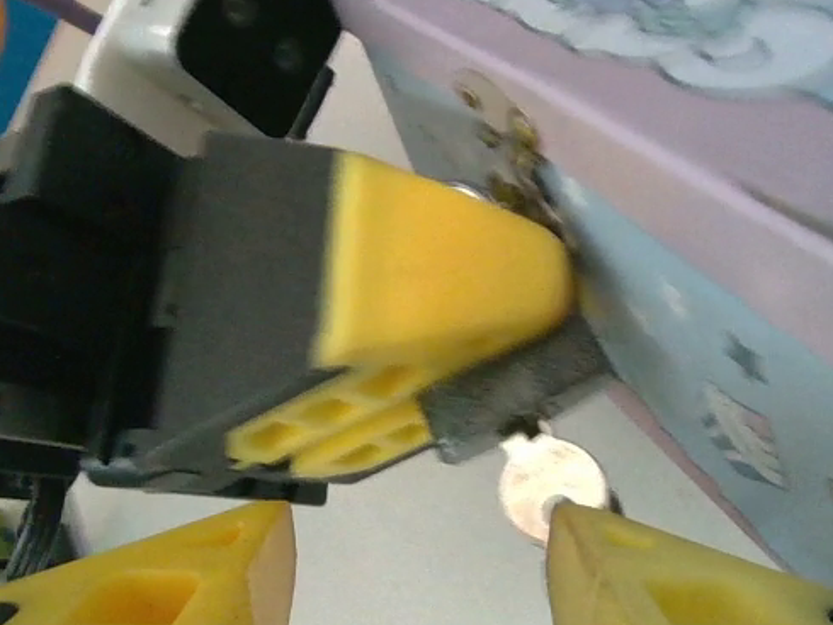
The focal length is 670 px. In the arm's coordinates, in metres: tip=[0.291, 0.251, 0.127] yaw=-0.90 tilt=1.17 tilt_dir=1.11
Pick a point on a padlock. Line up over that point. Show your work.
Padlock: pixel (519, 393)
Going straight down, the gripper lands at: (748, 597)
Gap right in the picture: about 0.009 m (as if seen from straight overhead; perspective puts the point's pixel left of the landing spot)
Gap up in the picture: about 0.023 m
Picture right, in the arm's axes = (cos(yaw), sin(yaw)) = (cos(-0.90), sin(-0.90)) = (0.622, -0.783)
Picture up, in the arm's axes = (-sin(yaw), cos(yaw)) = (0.783, 0.622)
Move = gap right * picture right + gap up * picture up = 0.009 * (0.622, -0.783) + 0.023 * (0.783, 0.622) = (0.024, 0.007) m
New position = tip + move = (0.291, 0.251) + (0.024, 0.007) = (0.315, 0.258) m
Length of the move = sqrt(0.024^2 + 0.007^2) = 0.025 m
Lined up before the move (within 0.02 m)? 0.025 >= 0.02, so no
